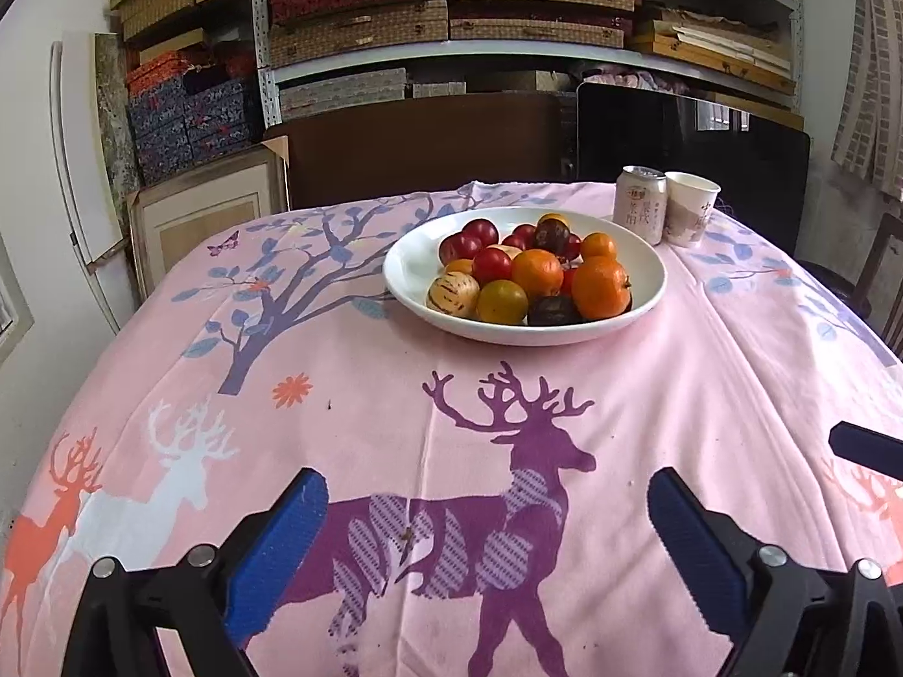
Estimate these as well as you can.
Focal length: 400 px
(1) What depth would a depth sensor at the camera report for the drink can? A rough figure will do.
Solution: 41 cm.
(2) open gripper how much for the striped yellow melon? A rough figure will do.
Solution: 3 cm.
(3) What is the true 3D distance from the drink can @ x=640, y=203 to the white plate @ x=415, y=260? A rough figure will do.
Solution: 26 cm.
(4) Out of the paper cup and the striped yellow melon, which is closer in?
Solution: The striped yellow melon.
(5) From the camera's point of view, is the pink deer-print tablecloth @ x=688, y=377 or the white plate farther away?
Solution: The white plate.
